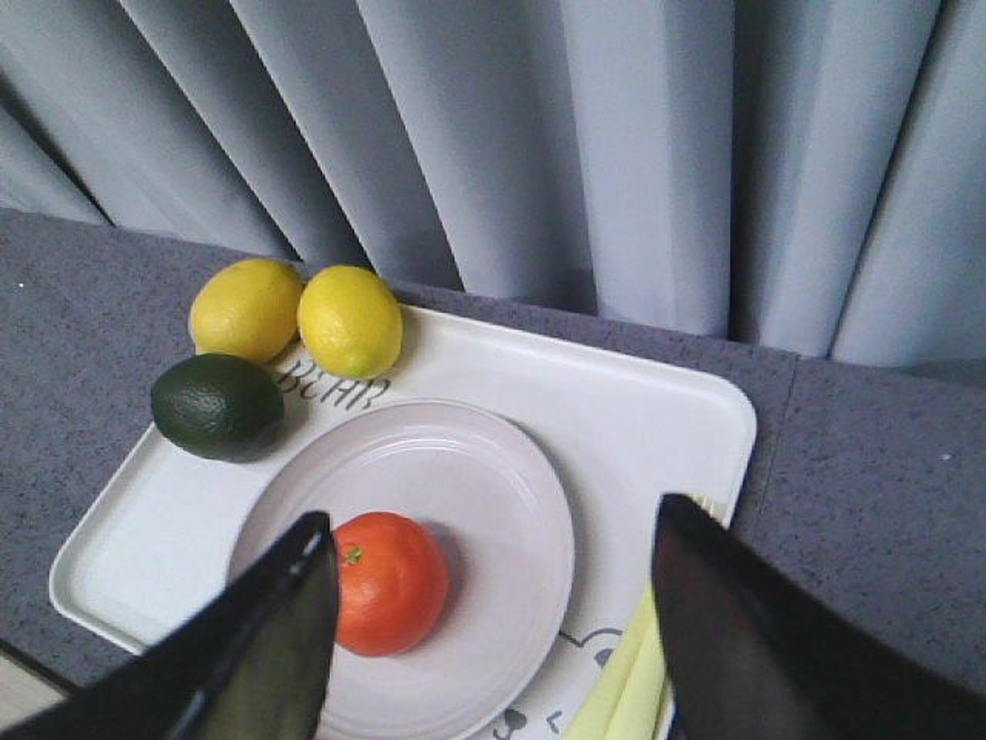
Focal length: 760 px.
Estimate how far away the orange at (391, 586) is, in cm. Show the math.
Real size ≈ 6.6 cm
Edge pixels: (390, 512), (392, 654)
Size in the image = √((392 − 390)² + (654 − 512)²) = 142 px
Distance = focal length × real size ÷ size in the image = 760 × 6.6 ÷ 142 = 35.3 cm
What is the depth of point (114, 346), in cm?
58.9
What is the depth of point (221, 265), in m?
0.610
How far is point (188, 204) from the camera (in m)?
0.578
